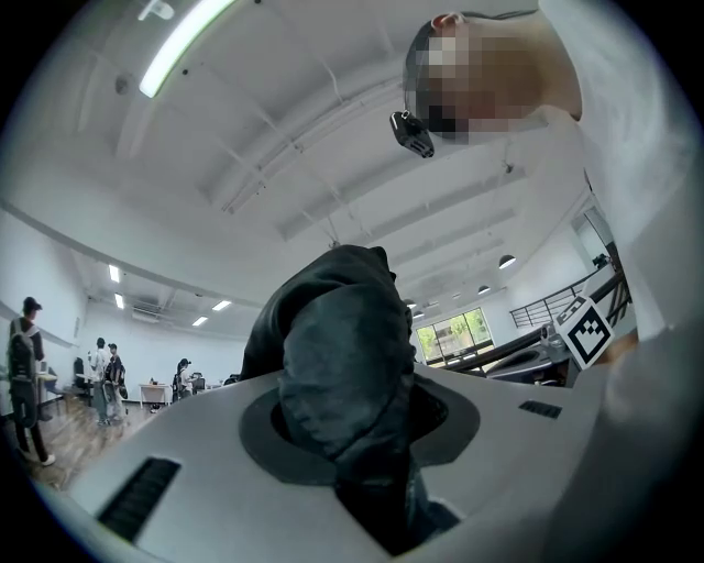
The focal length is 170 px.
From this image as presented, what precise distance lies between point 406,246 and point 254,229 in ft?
12.572

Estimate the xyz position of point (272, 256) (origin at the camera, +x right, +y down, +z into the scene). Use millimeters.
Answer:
(-1392, -402, 2677)

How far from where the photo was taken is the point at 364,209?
310.4cm

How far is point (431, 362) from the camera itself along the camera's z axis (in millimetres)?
6573

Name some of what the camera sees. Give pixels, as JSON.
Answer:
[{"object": "dark cloth", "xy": [345, 385]}]

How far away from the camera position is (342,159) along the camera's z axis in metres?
2.012

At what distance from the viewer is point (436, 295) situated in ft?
22.870

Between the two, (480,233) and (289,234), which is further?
(480,233)

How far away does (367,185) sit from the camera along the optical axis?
2422mm

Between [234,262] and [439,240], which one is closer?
[234,262]

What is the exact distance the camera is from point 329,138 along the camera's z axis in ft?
5.455

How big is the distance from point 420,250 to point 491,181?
2.614 m

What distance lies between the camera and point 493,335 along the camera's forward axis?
597.5cm

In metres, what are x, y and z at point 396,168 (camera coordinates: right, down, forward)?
(0.673, -1.739, 2.266)

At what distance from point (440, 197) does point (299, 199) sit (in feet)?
9.679

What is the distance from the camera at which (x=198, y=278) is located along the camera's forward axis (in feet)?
4.797

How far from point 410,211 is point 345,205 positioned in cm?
174.7

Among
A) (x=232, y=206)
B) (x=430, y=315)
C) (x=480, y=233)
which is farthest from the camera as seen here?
(x=430, y=315)
